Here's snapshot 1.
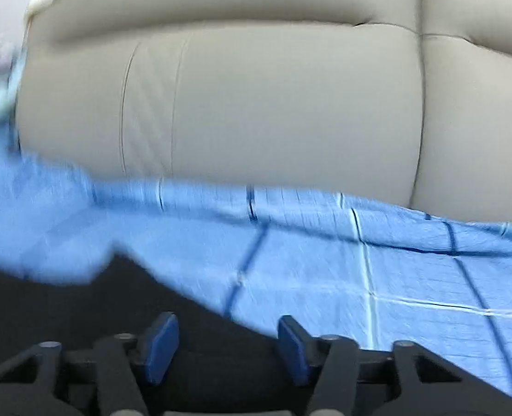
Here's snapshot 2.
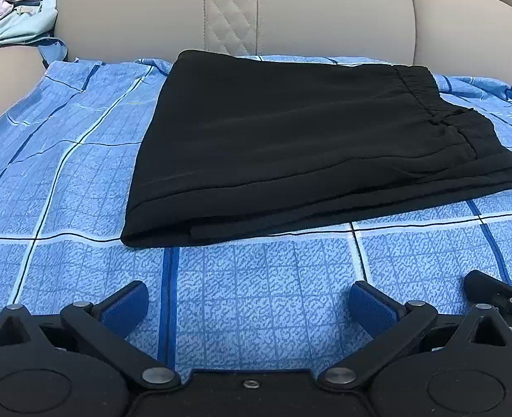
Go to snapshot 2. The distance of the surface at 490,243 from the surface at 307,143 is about 14.7 cm.
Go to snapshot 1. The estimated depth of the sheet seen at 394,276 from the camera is 27.4 cm.
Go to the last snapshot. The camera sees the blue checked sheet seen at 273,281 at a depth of 15.3 cm.
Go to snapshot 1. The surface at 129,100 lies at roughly 42.6 cm from the camera.
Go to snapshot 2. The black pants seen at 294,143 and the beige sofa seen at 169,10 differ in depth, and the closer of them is the black pants.
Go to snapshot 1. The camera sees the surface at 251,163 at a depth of 39.9 cm.
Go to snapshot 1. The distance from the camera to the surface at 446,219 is 33.9 cm.
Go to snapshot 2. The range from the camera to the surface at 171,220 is 15.2 cm.
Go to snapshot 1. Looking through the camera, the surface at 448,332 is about 20.8 cm away.
